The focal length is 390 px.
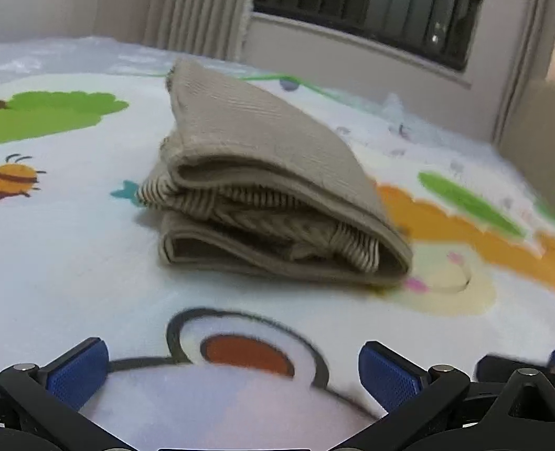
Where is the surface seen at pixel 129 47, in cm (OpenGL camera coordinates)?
(-50.8, 64.2, -122.6)

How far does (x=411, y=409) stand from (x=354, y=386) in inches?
3.64

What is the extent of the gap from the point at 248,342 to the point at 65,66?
2.776 ft

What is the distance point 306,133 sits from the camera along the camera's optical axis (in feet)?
0.860

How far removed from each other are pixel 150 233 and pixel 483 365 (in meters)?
0.196

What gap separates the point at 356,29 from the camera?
1986 millimetres

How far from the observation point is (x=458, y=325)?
22.7 centimetres

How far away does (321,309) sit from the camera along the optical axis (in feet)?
0.675

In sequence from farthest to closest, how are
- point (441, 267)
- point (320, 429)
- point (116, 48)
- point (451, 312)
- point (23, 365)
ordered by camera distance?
1. point (116, 48)
2. point (441, 267)
3. point (451, 312)
4. point (320, 429)
5. point (23, 365)

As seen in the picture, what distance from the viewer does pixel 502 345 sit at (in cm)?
22.2

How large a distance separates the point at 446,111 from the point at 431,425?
218.9cm

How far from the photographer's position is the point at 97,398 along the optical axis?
0.121m

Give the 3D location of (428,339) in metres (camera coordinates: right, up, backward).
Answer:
(0.088, -0.063, -0.208)

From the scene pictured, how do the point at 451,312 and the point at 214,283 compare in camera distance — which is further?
the point at 451,312

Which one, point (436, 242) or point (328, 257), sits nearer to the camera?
point (328, 257)

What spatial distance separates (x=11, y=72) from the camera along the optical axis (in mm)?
621

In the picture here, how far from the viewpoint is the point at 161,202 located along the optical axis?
20.2 centimetres
